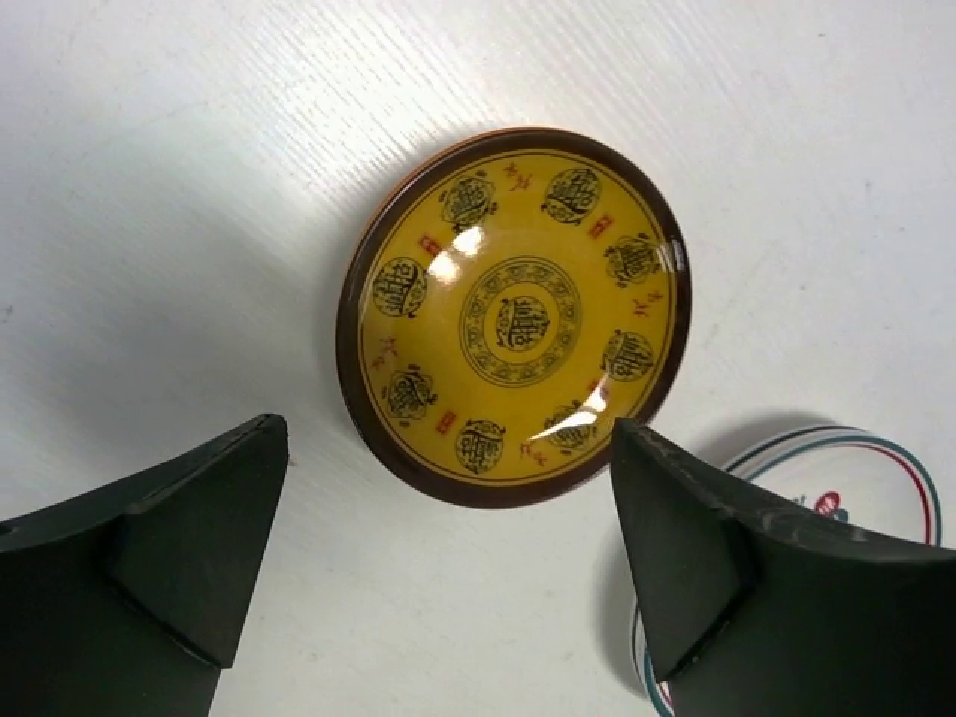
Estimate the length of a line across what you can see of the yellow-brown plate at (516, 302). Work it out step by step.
Actual size ≈ 15.2 cm
Edge pixels: (377, 454), (646, 177)
Size in the image = √((646 − 377)² + (454 − 177)²) = 386 px
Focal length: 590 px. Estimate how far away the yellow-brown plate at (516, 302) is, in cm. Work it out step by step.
Depth = focal length × actual size / size in the image = 590 × 15.2 / 386 = 23.2 cm
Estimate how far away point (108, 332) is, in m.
0.218
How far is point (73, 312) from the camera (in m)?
0.213
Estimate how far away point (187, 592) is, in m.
0.099
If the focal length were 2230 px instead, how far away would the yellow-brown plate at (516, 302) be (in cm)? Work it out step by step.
Depth = focal length × actual size / size in the image = 2230 × 15.2 / 386 = 87.8 cm
